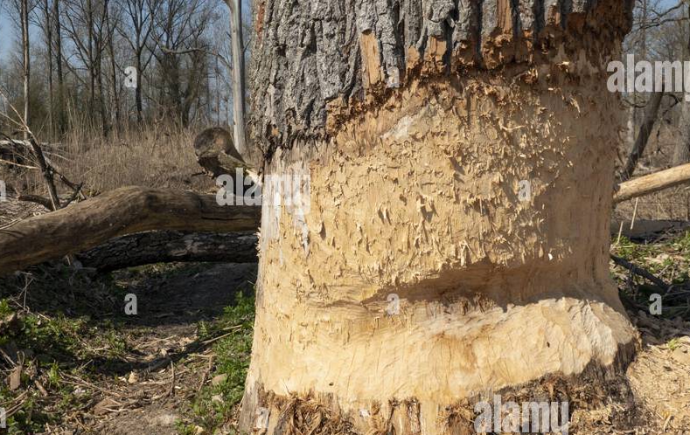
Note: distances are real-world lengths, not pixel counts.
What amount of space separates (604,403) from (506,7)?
1604mm

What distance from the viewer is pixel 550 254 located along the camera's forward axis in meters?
3.01

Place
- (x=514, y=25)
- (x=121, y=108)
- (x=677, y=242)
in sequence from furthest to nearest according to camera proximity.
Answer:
(x=121, y=108) → (x=677, y=242) → (x=514, y=25)

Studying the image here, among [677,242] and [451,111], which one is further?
[677,242]

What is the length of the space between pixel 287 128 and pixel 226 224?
3.08 m

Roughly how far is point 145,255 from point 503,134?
14.2 ft

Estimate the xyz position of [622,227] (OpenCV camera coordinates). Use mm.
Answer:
(2260, 86, 6194)

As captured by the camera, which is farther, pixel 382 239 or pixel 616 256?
pixel 616 256

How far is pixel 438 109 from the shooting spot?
9.32ft

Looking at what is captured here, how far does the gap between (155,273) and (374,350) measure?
4203 millimetres

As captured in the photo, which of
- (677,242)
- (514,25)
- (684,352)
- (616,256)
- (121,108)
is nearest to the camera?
(514,25)

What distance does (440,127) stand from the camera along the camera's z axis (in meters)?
2.84

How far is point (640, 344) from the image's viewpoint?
3.27 m

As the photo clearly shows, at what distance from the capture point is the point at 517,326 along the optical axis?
3007 mm

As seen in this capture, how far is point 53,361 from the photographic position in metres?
4.39

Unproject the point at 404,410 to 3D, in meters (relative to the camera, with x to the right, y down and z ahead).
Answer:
(0.24, 0.78, 2.91)

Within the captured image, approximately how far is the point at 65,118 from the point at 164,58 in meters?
5.74

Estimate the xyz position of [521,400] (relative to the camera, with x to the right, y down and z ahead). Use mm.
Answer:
(690, 723, 2908)

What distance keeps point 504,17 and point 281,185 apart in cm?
114

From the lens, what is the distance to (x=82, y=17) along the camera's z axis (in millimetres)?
25412

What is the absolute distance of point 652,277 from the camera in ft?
14.2

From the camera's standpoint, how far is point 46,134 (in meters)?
17.5

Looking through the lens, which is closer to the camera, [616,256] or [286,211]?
[286,211]
